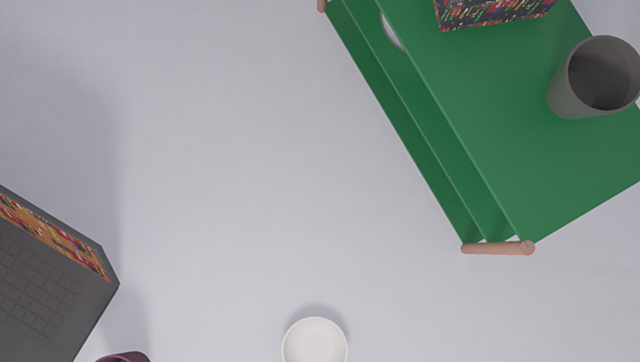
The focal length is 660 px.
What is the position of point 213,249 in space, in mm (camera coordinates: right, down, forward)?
(-167, 107, 1040)

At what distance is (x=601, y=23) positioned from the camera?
1083 millimetres

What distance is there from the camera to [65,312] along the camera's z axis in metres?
1.01

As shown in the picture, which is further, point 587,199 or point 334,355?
point 334,355

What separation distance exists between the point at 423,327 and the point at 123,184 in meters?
0.52

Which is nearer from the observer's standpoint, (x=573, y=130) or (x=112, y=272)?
(x=573, y=130)

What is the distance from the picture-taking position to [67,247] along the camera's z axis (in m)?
0.93

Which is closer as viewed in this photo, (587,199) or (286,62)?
(587,199)

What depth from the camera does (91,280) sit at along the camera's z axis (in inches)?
40.21

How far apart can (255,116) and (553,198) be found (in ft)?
1.64

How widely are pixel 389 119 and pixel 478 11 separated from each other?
363 mm

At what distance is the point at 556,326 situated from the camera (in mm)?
1031

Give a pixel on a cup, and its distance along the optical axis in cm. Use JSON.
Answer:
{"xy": [595, 79], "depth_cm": 74.5}

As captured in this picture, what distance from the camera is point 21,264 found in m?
1.02

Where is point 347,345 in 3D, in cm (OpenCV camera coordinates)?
(4.2, 25.0, 100.3)

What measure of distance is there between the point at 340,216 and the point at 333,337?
188mm

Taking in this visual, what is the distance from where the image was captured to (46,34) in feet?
3.52

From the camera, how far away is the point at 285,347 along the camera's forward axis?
39.67 inches
